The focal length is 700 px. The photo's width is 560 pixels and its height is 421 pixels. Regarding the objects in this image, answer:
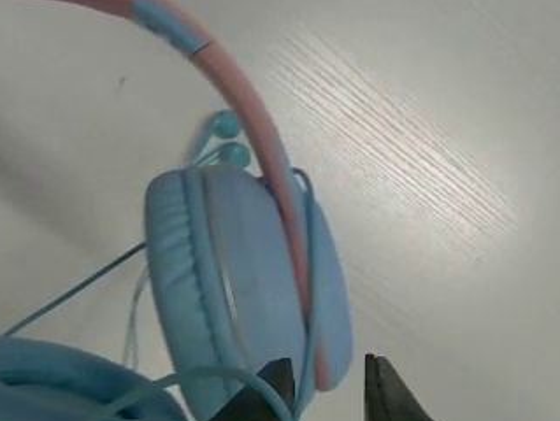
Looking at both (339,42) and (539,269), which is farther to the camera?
(539,269)

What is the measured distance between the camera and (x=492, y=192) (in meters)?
0.46

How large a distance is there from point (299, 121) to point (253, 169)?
0.04 meters

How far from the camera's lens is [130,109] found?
0.41m

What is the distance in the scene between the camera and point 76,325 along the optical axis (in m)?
0.41

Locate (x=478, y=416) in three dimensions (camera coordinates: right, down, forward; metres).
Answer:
(0.137, 0.142, 0.457)

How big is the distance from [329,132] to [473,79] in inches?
4.10

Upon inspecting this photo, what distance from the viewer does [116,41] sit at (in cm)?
41.2

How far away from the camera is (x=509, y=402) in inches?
18.17

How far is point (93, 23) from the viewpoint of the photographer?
1.343 feet

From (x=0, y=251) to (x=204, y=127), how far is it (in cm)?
13.3

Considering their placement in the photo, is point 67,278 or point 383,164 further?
point 383,164

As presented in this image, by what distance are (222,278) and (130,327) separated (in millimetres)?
239

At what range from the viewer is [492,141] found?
0.46 meters

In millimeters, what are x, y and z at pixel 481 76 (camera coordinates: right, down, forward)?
(133, -88, 454)

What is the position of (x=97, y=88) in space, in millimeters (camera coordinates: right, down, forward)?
(-101, -67, 410)

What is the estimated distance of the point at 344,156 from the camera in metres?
0.44

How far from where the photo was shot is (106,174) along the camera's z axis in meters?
0.41

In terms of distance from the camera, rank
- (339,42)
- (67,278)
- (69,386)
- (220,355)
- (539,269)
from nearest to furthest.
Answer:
(220,355)
(69,386)
(67,278)
(339,42)
(539,269)

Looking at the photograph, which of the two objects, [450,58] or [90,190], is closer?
[90,190]

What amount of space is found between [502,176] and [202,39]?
0.31 metres

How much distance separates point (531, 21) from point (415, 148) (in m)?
0.12

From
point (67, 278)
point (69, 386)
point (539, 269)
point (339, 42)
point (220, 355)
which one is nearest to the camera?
point (220, 355)
